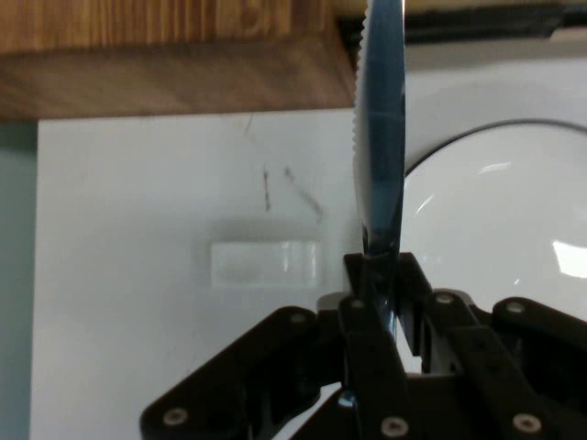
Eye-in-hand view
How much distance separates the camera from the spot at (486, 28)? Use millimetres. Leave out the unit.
277
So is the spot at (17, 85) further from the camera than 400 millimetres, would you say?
Nope.
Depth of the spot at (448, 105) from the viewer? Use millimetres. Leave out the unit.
357
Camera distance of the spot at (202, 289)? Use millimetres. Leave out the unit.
386
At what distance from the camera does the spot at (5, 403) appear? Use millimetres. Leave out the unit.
556
